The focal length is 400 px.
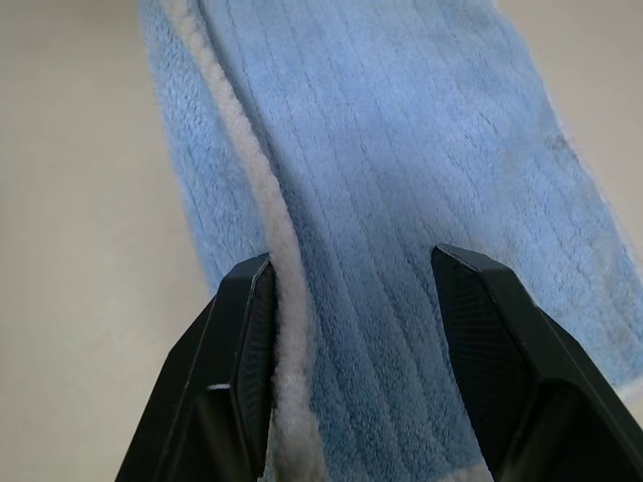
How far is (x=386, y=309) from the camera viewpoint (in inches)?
3.91

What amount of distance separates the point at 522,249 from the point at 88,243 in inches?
4.97

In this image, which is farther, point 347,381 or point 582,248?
point 582,248

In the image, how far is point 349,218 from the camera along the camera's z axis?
0.358 feet

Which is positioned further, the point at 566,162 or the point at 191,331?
the point at 566,162

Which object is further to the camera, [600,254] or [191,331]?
[600,254]

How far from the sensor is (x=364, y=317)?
9.7 centimetres

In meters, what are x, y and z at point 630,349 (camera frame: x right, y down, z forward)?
(0.090, 0.031, 0.112)

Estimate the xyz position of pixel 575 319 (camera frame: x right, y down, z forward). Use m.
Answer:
(0.074, 0.023, 0.113)

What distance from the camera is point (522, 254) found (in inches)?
4.66

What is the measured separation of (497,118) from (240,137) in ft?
0.294

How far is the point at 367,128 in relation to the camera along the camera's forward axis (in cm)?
12.3

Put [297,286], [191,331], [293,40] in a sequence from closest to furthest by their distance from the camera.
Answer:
[191,331], [297,286], [293,40]

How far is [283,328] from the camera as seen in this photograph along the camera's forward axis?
87 millimetres

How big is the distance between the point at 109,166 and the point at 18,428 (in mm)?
70

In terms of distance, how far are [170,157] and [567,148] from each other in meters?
0.138

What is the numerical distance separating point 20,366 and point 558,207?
16.0 centimetres

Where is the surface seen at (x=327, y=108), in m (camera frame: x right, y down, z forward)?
(0.003, -0.041, 0.122)

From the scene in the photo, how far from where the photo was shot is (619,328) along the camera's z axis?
114mm

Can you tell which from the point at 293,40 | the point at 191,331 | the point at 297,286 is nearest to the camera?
the point at 191,331

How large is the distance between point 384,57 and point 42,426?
145mm

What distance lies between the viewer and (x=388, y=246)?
10.8 centimetres

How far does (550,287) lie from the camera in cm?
11.5
